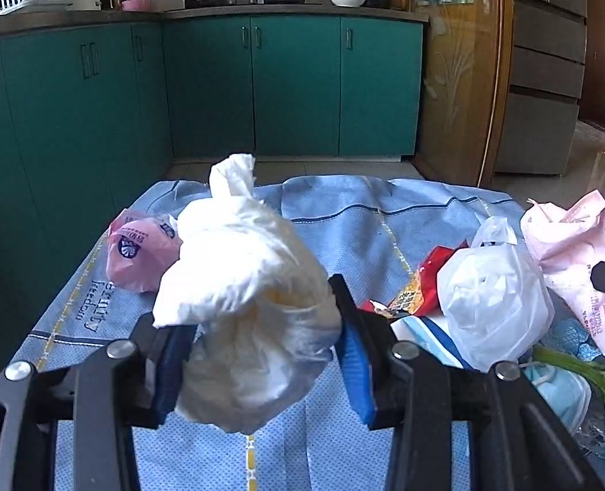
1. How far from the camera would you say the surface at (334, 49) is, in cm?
147.1
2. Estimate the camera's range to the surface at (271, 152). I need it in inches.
69.1
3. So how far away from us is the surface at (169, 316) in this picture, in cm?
8.7
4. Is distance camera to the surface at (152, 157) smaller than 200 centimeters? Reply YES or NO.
YES.
